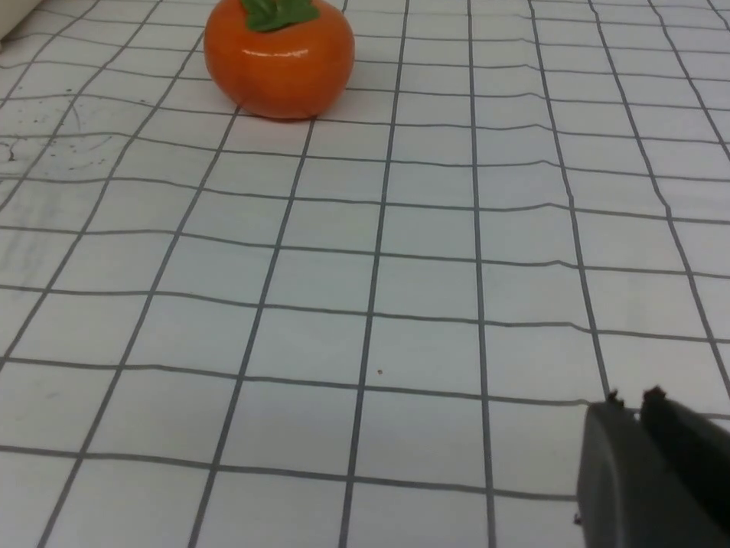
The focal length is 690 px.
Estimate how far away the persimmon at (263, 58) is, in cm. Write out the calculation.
True size ≈ 8.3 cm
Edge pixels: (205, 58), (353, 58)
Size in pixels = 353 − 205 = 148 px
Distance from the camera = focal length × true size ÷ size in pixels = 690 × 8.3 ÷ 148 = 38.7 cm
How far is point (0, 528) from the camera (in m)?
0.229
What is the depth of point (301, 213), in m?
0.352
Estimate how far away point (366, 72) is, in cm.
46.1
